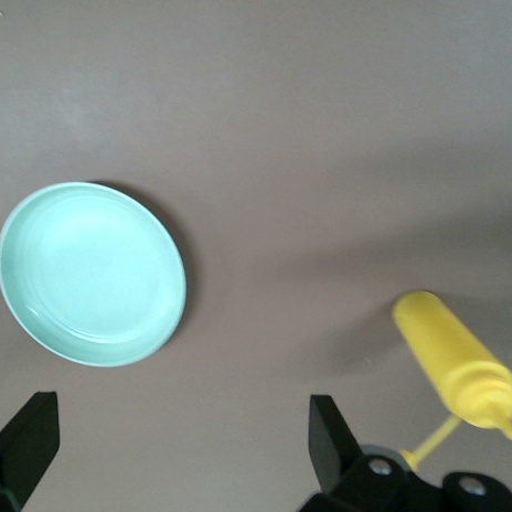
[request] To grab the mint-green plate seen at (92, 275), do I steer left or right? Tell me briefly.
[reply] Hmm, left.
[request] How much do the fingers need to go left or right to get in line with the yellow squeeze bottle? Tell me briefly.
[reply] Something like 18.6 cm right.
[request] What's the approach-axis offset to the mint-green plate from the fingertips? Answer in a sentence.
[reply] It's 29.3 cm.
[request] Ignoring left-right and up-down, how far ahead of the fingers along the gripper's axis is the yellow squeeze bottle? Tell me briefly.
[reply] Looks like 11.2 cm.
